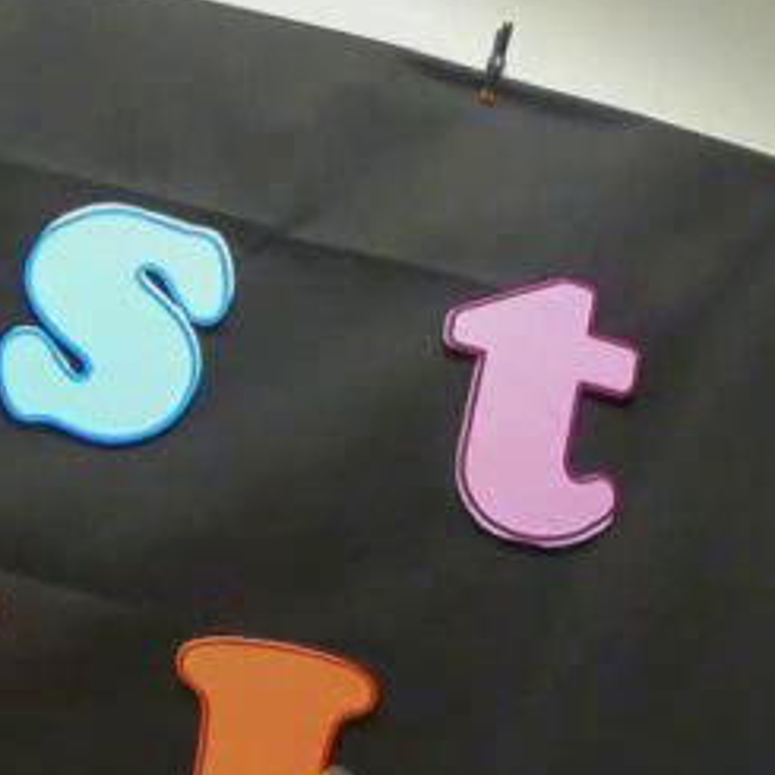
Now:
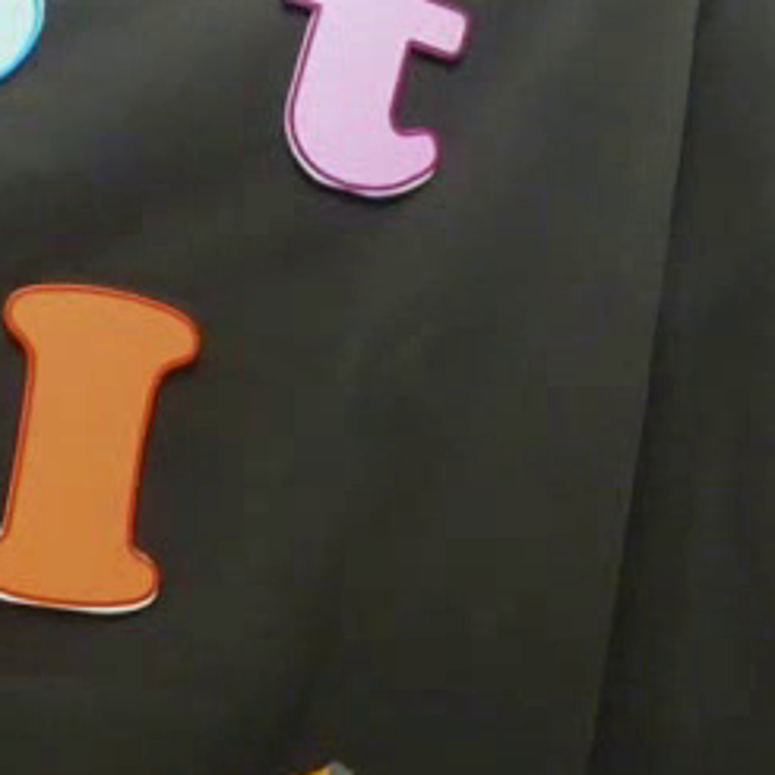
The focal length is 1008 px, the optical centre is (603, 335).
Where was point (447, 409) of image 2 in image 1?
[640, 751]
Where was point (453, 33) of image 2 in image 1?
[624, 370]
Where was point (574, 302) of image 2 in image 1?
[769, 631]
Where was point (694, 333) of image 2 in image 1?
out of view
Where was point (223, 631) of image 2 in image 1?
out of view
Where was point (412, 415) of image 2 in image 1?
[604, 759]
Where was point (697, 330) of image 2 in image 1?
out of view
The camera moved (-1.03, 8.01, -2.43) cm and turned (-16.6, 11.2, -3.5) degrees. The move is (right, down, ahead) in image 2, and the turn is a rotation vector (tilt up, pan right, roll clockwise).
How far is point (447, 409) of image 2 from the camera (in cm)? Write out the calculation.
In image 1: (640, 751)
Lens distortion: too large to triangulate
Depth ≈ 88.2 cm
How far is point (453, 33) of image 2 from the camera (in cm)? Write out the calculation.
In image 1: (624, 370)
Lens distortion: too large to triangulate
Depth ≈ 87.1 cm
